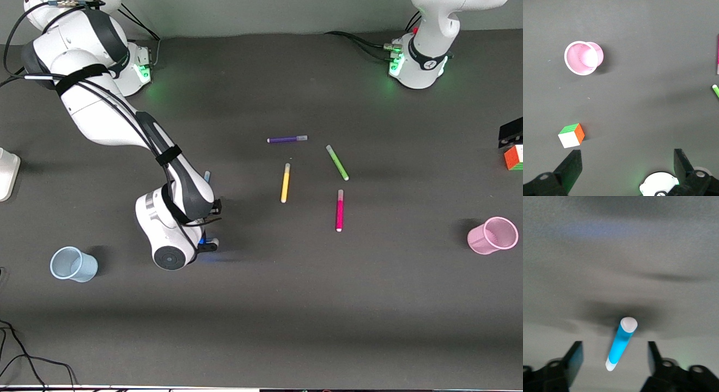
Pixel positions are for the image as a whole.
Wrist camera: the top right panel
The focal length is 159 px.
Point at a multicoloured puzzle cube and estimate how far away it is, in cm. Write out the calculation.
Location: (571, 135)
Edge pixels: (568, 125), (574, 146)
Size in the image = sqrt((574 - 568)^2 + (146 - 125)^2) = 22 px
Real size ≈ 8.4 cm
Depth = focal length * real size / size in the image = 159 * 8.4 / 22 = 60.7 cm
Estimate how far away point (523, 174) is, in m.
0.691
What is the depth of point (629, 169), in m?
0.690
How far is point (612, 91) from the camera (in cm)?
56.0
